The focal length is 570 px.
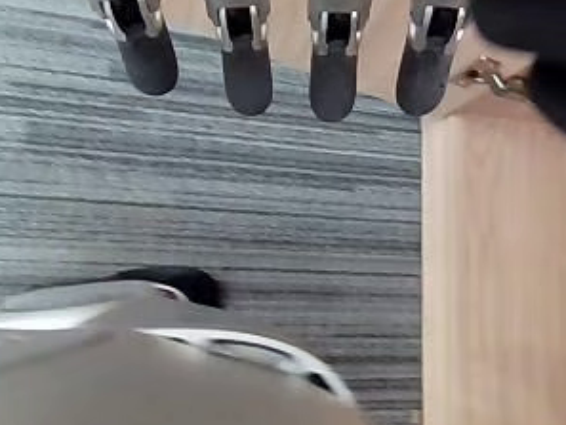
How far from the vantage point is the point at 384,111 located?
70.5 centimetres

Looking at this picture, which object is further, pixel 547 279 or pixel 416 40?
pixel 547 279

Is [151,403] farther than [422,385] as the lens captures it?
No

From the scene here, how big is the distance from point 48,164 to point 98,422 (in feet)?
1.579

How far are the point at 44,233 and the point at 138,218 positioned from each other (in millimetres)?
90

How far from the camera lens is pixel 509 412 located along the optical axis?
0.608 m

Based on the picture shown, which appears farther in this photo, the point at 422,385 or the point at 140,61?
the point at 422,385

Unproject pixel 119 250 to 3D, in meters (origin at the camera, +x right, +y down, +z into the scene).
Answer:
(-0.167, 0.039, 0.602)

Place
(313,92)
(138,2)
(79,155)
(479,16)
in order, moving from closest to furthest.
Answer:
(479,16) < (138,2) < (313,92) < (79,155)

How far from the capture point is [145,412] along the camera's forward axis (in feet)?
0.596

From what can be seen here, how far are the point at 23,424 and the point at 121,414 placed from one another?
2.7 cm

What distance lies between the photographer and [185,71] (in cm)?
65.0

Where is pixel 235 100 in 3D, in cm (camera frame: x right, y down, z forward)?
(-1.4, -3.3, 17.0)

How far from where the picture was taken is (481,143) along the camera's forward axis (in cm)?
64.4

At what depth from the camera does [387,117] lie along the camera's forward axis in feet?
2.315

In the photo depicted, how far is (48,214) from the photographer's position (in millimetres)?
591

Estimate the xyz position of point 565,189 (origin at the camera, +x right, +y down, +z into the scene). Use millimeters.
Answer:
(332, -27, 662)

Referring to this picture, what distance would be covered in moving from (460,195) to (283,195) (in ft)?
0.657

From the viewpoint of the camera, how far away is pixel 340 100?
165 millimetres

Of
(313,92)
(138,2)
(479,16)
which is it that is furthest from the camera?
(313,92)

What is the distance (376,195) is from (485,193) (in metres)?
0.125

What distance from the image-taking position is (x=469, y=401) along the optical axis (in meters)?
0.599

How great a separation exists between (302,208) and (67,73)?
0.288 meters
